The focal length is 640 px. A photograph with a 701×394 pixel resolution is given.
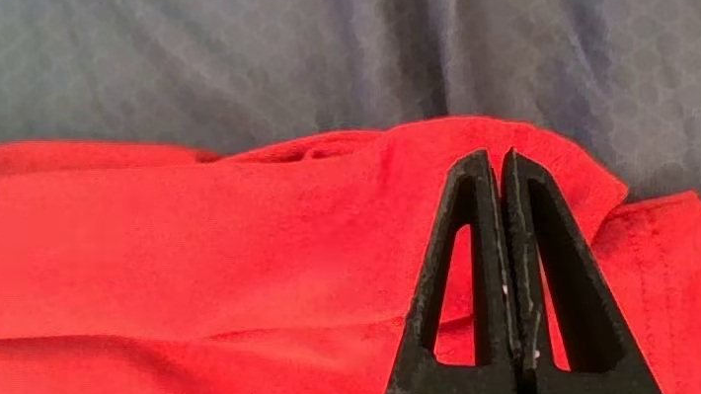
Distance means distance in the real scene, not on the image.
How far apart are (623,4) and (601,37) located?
0.011 metres

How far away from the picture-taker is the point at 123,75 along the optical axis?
0.226 meters

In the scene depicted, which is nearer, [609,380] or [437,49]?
[609,380]

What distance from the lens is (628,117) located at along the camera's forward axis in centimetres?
18.1

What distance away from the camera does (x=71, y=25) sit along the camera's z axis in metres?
0.230

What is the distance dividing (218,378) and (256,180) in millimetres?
68

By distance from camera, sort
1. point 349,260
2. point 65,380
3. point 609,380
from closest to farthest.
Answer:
point 609,380
point 349,260
point 65,380

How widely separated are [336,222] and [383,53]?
0.191ft

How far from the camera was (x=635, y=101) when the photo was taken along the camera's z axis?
180 mm

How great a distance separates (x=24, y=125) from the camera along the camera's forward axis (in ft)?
0.786

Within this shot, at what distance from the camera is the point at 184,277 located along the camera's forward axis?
0.184 meters

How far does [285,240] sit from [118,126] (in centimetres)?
9.0

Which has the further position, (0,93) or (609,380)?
(0,93)

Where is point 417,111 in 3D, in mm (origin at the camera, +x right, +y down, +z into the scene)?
(21, -26, 195)

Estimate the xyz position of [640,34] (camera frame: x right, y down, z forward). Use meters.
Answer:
(0.085, -0.048, 0.178)

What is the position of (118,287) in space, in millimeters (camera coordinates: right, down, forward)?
(-64, 26, 190)

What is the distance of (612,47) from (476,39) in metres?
0.041

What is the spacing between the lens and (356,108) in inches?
8.04

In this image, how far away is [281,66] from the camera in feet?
0.689

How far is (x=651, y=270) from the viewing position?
17.3cm

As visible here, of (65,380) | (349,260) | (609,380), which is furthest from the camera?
(65,380)

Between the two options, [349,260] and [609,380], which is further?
[349,260]

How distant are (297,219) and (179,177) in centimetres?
3.7
